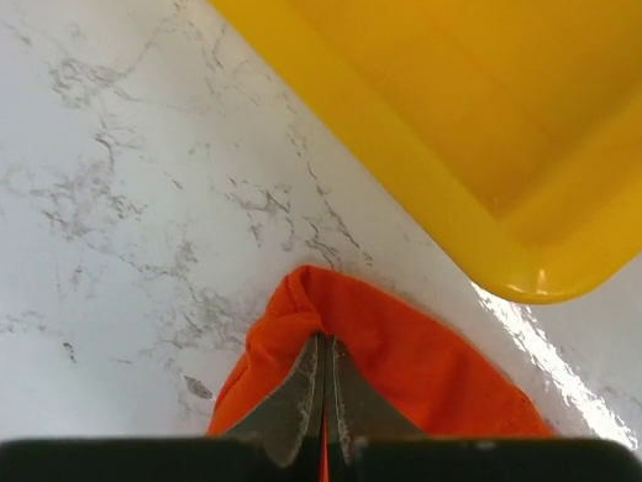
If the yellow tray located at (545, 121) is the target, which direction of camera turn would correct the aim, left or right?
right
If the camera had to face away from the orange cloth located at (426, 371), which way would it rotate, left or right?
left
